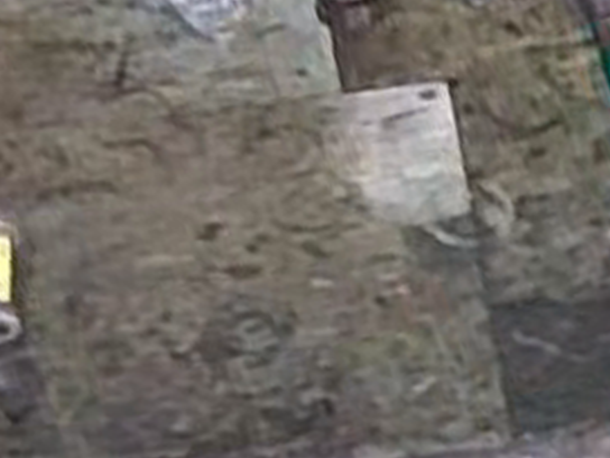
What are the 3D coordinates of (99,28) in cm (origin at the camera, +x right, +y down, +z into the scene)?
(-20.0, -19.6, 156.0)

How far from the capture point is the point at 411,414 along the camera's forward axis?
1.176m

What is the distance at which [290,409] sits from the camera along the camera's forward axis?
1.192 metres

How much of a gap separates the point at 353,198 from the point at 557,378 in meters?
0.254

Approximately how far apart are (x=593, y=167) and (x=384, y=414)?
13.19 inches

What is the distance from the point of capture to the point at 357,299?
1273 millimetres

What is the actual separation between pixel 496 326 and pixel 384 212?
168 mm

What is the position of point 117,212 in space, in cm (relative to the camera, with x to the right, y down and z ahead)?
(-15.9, -1.5, 136.9)

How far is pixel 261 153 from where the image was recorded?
1400 millimetres

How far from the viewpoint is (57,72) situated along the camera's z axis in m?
1.526

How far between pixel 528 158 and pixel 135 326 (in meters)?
0.373

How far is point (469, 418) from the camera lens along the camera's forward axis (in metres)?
1.171

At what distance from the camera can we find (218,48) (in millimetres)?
1511

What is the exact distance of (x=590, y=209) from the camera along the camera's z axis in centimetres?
132.4

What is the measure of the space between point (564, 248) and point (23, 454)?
1.481 ft

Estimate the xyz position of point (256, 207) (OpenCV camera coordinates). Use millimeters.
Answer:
(-41, -18, 1355)

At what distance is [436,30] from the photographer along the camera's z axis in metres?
1.490
